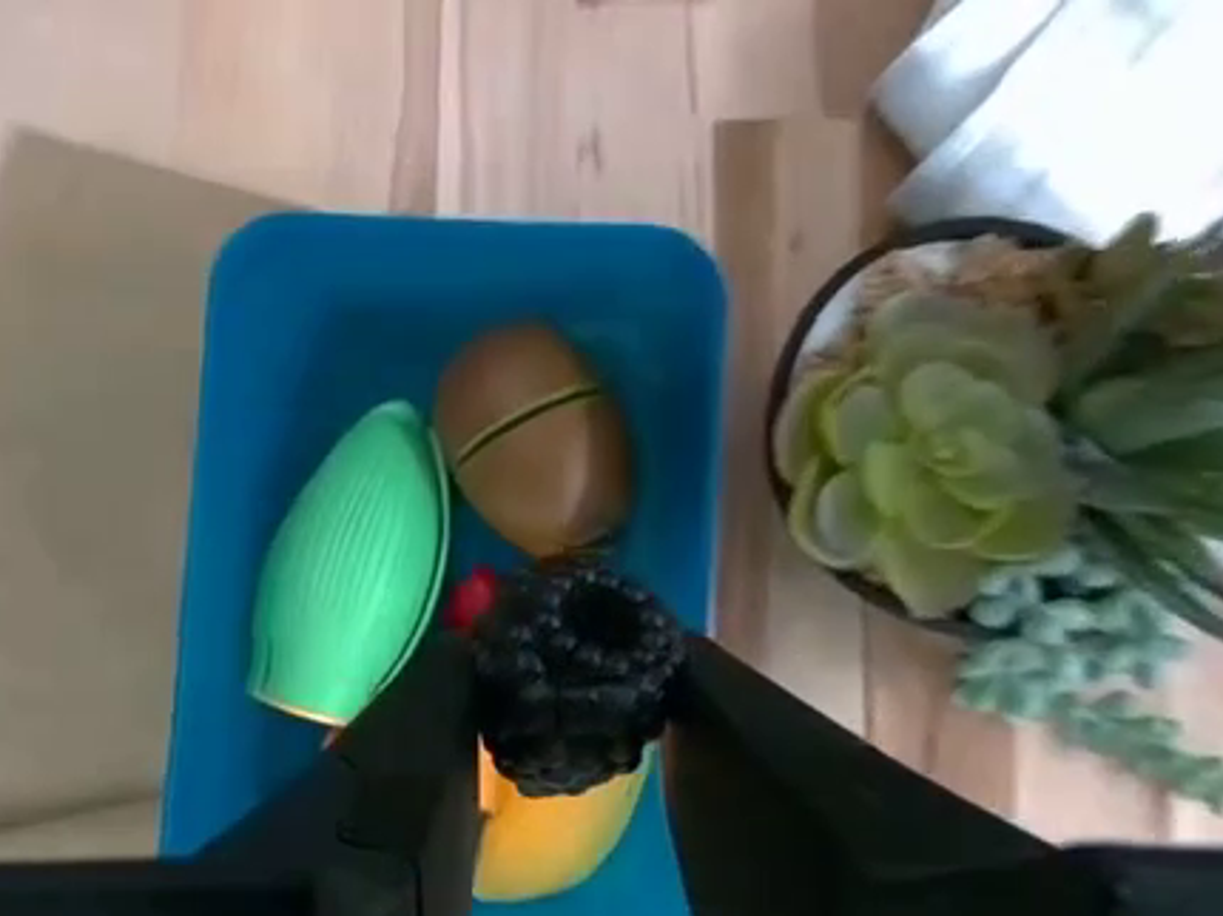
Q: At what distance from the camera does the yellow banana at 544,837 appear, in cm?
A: 23.8
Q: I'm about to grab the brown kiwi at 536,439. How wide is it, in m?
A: 0.046
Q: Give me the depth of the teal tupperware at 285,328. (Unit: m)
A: 0.256
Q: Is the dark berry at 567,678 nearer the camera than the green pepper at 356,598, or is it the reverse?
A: dark berry
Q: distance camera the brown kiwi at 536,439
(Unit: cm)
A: 23.6
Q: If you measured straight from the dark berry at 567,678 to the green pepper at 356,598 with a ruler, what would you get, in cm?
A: 15.5
